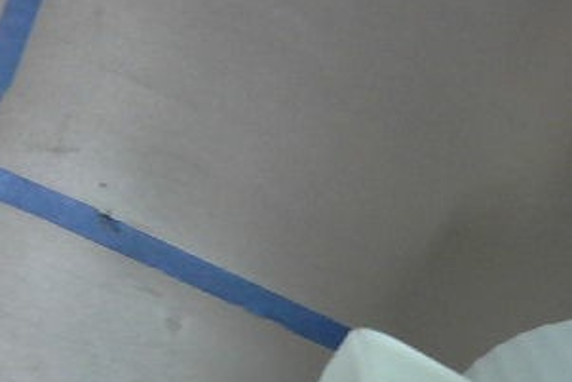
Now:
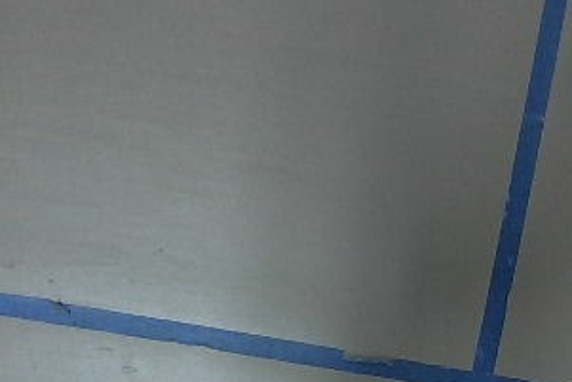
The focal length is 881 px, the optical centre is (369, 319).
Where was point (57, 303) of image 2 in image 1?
[104, 216]
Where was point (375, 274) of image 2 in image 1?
[519, 297]
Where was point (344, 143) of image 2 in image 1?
[539, 121]
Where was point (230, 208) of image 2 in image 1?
[366, 160]
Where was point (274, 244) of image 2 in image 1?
[406, 222]
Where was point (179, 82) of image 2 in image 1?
out of view
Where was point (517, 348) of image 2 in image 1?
out of view
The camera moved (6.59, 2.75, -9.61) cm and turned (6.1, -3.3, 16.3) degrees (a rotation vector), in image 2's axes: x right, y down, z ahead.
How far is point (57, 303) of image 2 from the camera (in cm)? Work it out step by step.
Match in image 1: (104, 216)
Lens distortion: small
Corrected for the turn = (104, 216) rotated by (-6.1, 3.3, -16.3) degrees = (154, 380)
Shift in x = 154 - 57 = 97 px
Pixels from centre = 154 - 369 = -215 px
Depth = (focal length * move right - pixels from centre * move ahead) / shift = (881 * 6.59 - (-215) * (-9.61)) / 97 = (5805.79 - 2066.15) / 97 = 3739.64 / 97 = 38.6 cm
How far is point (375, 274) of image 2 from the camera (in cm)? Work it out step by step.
Match in image 1: (519, 297)
Lens distortion: small
Corrected for the turn = (519, 297) rotated by (-6.1, 3.3, -16.3) degrees = (572, 341)
Shift in x = 572 - 375 = 197 px
Pixels from centre = 572 - 369 = 203 px
Depth = (focal length * move right - pixels from centre * move ahead) / shift = (881 * 6.59 - 203 * (-9.61)) / 197 = (5805.79 - (-1950.83)) / 197 = 7756.62 / 197 = 39.4 cm
